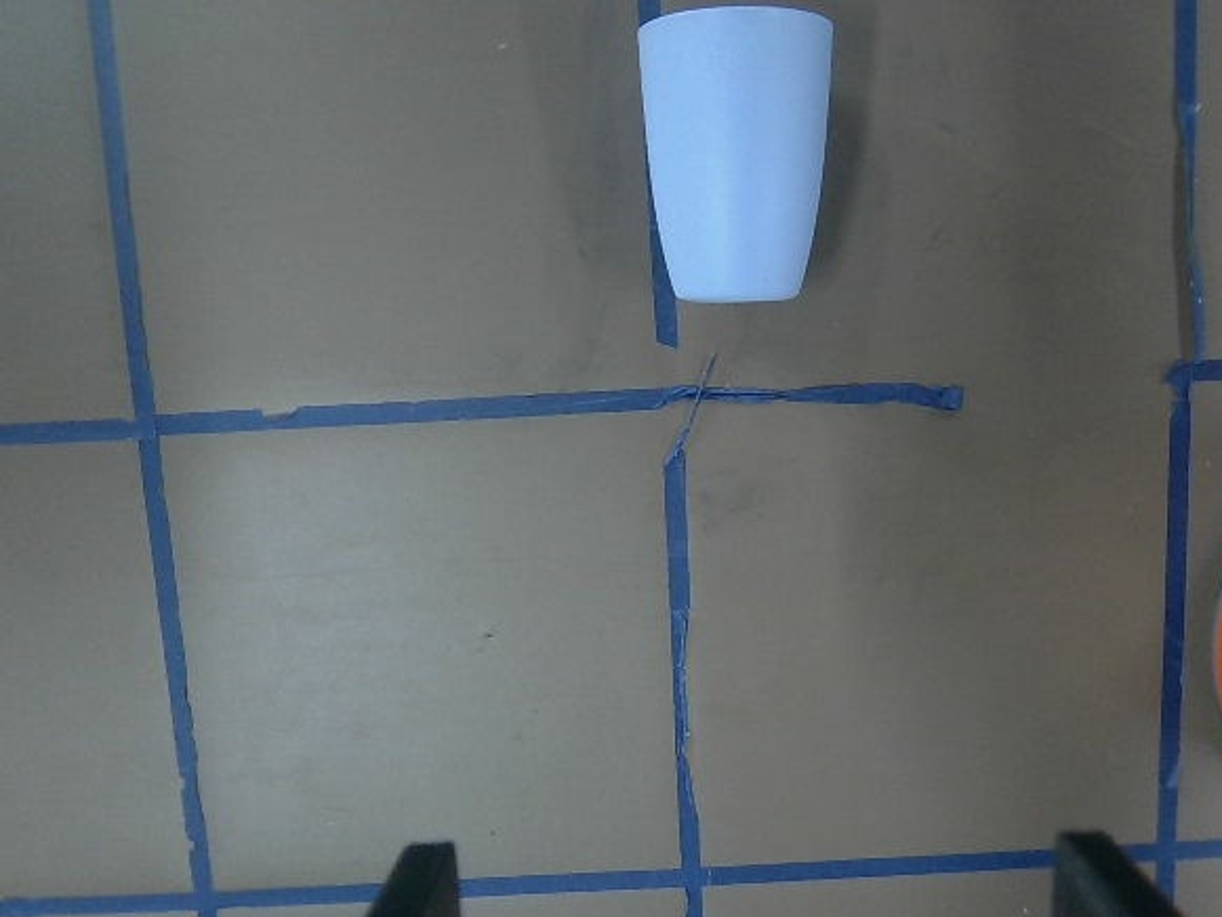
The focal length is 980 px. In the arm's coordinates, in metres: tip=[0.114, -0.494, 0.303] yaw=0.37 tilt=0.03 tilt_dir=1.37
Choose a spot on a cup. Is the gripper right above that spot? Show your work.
Cup: at (737, 146)
Spot straight below the gripper: (699, 575)
Error right in the image ≈ 0.017 m
Error up in the image ≈ 0.179 m
Image right, in the arm's axes = (cos(yaw), sin(yaw)) = (cos(0.37), sin(0.37)) = (0.932, 0.362)
Image up, in the arm's axes = (-sin(yaw), cos(yaw)) = (-0.362, 0.932)
Move = error right · image right + error up · image up = 0.017 · (0.932, 0.362) + 0.179 · (-0.362, 0.932) = (-0.049, 0.173) m
Target = tip + move = (0.114, -0.494) + (-0.049, 0.173) = (0.065, -0.321) m
Distance to move = √((-0.049)² + 0.173²) = 0.180 m
Lined up (within 0.02 m)? 0.180 ≥ 0.02, so no
